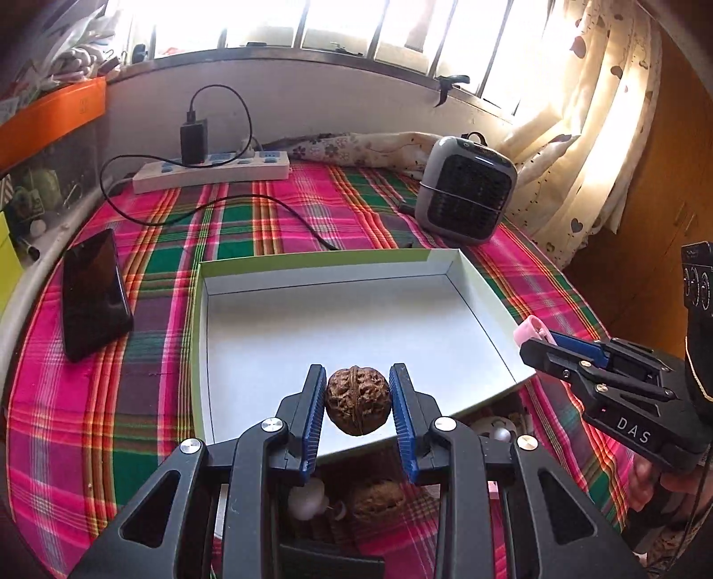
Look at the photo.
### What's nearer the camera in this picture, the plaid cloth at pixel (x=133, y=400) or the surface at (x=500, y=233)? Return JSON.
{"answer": "plaid cloth at pixel (x=133, y=400)"}

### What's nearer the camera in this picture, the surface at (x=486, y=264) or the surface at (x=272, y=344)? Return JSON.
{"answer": "surface at (x=272, y=344)"}

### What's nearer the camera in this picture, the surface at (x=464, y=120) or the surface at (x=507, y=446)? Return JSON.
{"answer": "surface at (x=507, y=446)"}

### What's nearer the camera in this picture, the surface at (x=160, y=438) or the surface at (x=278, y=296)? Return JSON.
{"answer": "surface at (x=160, y=438)"}

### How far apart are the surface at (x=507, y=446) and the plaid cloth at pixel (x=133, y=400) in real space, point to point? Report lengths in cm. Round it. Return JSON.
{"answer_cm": 21}

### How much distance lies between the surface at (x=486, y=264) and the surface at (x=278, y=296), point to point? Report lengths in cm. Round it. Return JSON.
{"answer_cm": 26}

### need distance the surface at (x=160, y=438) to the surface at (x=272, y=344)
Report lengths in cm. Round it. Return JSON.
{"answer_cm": 10}

